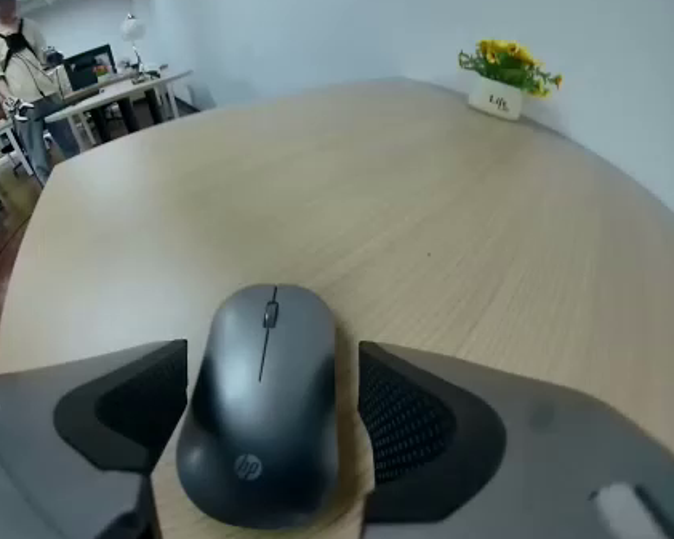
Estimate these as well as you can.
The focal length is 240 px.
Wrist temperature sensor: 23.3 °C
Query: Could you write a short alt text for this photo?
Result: A gripper's two fingers sit on either side of a dark HP mouse on a light wooden table, with a pot of yellow flowers behind.
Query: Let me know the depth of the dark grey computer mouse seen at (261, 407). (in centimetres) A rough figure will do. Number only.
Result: 8
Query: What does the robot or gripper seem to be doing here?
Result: Picking up or placing a computer mouse
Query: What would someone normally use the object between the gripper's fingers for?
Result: It is used to move the pointer and click on things on a computer.
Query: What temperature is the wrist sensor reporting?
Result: 23.3 °C
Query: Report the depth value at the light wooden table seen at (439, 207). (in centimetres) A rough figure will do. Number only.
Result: 21
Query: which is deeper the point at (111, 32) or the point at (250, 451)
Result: point at (111, 32)
